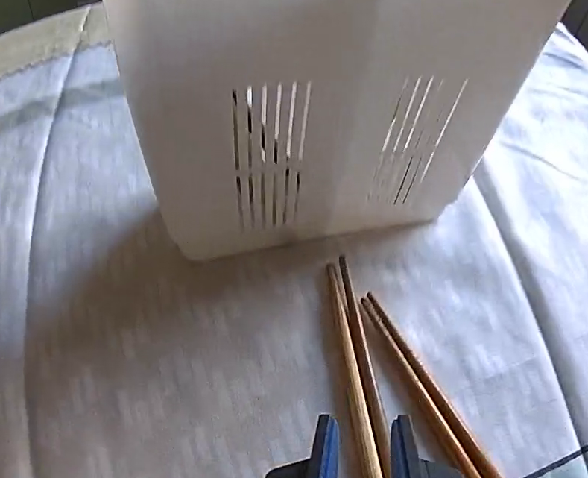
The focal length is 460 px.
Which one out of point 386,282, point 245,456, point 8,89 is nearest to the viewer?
point 245,456

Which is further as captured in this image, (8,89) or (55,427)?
(8,89)

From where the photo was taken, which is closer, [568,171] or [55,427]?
[55,427]

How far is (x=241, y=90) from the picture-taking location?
0.419ft

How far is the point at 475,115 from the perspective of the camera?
15.7cm

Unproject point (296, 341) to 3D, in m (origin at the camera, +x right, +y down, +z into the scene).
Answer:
(0.001, 0.042, 0.186)

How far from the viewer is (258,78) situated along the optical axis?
125mm

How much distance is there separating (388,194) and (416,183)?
1.3 cm

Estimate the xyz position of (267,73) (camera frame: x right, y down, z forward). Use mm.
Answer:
(-9, -47, 125)

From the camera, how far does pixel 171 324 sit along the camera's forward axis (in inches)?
7.43

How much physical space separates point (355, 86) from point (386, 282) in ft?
0.322

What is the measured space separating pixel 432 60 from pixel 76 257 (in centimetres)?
17.5

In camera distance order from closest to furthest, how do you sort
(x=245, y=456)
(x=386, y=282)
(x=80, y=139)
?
(x=245, y=456)
(x=386, y=282)
(x=80, y=139)

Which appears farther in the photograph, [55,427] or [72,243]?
[72,243]

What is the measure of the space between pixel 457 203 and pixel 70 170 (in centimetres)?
21.3

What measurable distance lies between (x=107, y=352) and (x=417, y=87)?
6.19 inches

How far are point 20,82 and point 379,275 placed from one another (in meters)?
0.293

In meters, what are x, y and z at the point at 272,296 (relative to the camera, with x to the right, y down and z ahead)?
(-0.009, 0.024, 0.197)

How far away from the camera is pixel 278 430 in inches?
6.53

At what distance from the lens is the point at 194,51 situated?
112 mm

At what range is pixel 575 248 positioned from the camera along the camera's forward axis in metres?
0.221

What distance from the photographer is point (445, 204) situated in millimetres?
210

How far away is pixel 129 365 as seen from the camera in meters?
0.178
